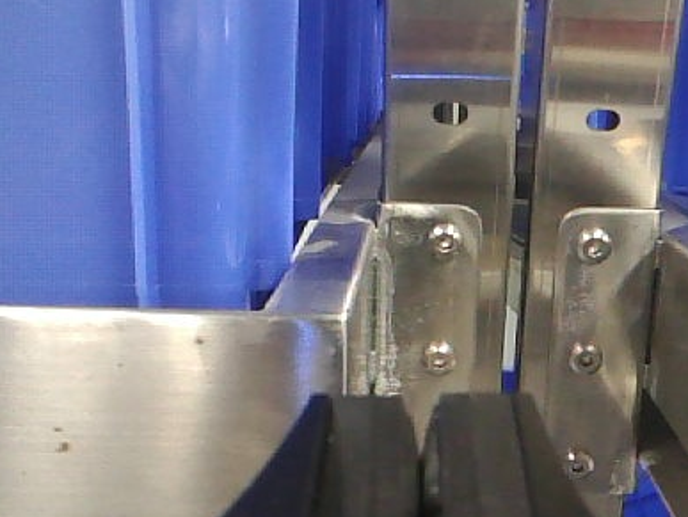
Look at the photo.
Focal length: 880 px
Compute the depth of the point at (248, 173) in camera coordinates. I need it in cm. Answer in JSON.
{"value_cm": 25.3}
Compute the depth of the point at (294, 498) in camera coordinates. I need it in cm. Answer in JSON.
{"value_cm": 9.1}
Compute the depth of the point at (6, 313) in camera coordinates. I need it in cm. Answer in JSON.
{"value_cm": 22.4}
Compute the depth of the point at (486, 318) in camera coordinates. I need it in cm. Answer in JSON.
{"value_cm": 34.4}
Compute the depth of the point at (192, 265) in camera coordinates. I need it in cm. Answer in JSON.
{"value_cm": 24.9}
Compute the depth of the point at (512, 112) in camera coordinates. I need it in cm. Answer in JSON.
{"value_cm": 31.3}
